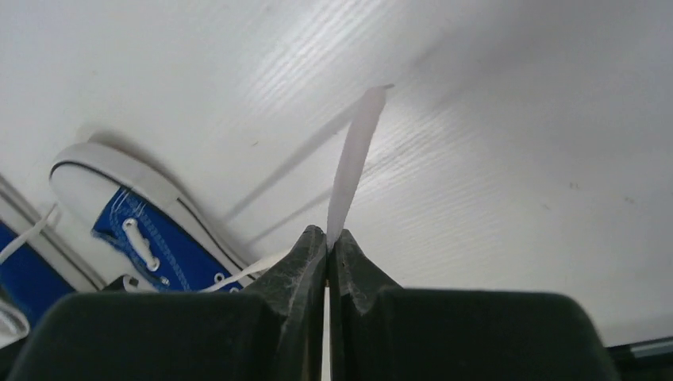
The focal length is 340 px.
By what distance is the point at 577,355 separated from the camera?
3.0 cm

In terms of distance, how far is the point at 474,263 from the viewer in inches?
9.45

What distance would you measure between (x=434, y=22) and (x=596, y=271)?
0.616 feet

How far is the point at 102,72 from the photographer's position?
237mm

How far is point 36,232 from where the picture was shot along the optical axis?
34.1cm

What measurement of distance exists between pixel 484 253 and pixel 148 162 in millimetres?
261

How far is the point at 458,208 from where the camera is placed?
0.221m

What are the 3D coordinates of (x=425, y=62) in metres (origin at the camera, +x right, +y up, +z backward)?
(0.049, 0.067, -0.181)

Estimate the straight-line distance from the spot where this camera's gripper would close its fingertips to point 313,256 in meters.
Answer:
0.042

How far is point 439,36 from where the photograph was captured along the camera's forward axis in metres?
0.173

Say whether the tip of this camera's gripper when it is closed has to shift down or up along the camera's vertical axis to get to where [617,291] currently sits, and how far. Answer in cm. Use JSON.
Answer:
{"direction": "down", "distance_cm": 4.9}

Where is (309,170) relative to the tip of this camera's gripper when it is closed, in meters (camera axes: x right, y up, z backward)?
(-0.014, 0.031, -0.086)

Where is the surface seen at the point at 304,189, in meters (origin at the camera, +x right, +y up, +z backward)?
(-0.021, 0.000, -0.244)

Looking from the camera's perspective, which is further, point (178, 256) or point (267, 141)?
point (178, 256)

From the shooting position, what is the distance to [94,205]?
247 millimetres

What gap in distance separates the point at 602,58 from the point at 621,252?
12.3 centimetres

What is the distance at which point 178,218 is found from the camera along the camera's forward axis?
0.870 feet

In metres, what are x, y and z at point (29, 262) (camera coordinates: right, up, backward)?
(-0.309, -0.074, -0.344)

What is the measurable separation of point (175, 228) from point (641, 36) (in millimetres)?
299

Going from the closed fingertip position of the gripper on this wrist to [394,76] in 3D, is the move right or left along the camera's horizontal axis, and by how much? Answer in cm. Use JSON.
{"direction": "right", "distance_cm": 3.6}

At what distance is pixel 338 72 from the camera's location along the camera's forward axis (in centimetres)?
19.6

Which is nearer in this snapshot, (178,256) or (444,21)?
(444,21)

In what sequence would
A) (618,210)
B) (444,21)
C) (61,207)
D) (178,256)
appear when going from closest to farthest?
(444,21)
(618,210)
(178,256)
(61,207)

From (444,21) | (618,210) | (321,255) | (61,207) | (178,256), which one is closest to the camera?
(321,255)

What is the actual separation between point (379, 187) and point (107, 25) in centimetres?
20.5

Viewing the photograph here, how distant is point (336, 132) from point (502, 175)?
103 mm

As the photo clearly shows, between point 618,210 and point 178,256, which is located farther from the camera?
point 178,256
